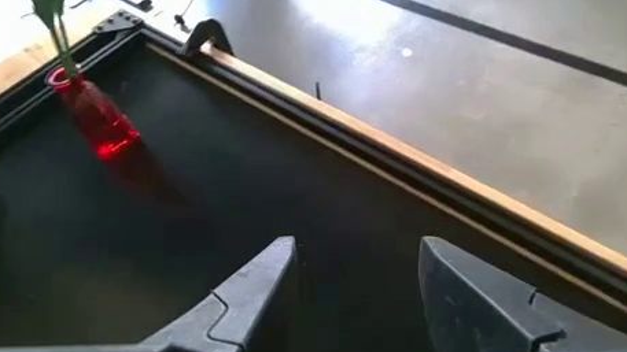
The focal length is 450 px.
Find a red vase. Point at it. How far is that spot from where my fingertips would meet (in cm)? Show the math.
Where the fingertips would meet: at (369, 255), depth ≈ 10.9 cm
Red vase: at (104, 125), depth ≈ 52.0 cm
Ahead = object depth - fingertip depth = 52.0 - 10.9 = 41.1 cm
Right of the fingertips ≈ -26.9 cm
Down from the fingertips ≈ -8.3 cm
Distance = √(ahead² + right² + down²) = √(41.1² + (-26.9)² + (-8.3)²) = 49.8 cm
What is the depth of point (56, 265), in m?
0.470
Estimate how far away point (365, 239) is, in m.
0.444
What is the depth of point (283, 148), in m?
0.525
